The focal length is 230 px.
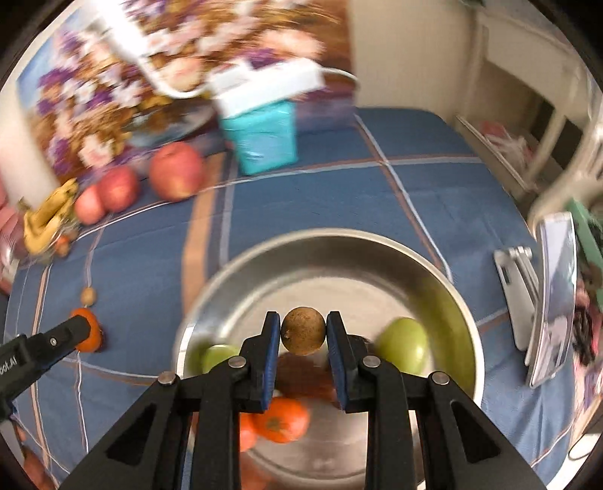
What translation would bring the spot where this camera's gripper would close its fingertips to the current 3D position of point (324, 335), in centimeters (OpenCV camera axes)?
(1.2, 0.5, -1.0)

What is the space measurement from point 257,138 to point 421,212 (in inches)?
7.80

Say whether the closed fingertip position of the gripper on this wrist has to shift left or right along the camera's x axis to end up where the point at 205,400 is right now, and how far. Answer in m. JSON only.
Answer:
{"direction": "left", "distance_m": 0.030}

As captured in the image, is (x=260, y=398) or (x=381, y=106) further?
(x=381, y=106)

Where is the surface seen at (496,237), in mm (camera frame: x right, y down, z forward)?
(229, -25, 198)

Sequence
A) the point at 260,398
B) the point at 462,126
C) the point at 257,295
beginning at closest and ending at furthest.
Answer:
the point at 260,398 < the point at 257,295 < the point at 462,126

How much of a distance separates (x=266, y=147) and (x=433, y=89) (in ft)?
1.185

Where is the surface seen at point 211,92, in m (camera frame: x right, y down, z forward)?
(-0.092, -0.172, 0.181)

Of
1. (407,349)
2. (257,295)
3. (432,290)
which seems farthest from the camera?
(257,295)

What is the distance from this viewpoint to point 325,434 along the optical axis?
0.138 metres

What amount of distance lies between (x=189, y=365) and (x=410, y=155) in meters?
0.349

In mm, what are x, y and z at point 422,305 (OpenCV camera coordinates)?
(99, 38, 168)

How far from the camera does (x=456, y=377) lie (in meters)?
0.131

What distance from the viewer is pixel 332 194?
9.56 inches

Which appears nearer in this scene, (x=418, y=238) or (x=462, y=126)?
(x=418, y=238)

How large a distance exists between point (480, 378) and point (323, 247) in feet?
0.542

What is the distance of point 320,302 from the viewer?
0.190 meters

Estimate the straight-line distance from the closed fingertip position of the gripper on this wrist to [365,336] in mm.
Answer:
72

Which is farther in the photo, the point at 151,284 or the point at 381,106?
the point at 381,106

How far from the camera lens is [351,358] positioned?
8.2 cm

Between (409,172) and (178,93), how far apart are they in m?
0.285

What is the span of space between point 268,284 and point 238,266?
3.1cm

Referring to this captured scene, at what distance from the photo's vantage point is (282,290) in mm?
196

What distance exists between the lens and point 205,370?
5.75 inches

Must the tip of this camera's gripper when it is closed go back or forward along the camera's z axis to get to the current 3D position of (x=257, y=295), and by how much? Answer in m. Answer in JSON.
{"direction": "forward", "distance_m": 0.063}

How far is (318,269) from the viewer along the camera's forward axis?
0.196 metres

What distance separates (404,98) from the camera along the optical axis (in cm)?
33.1
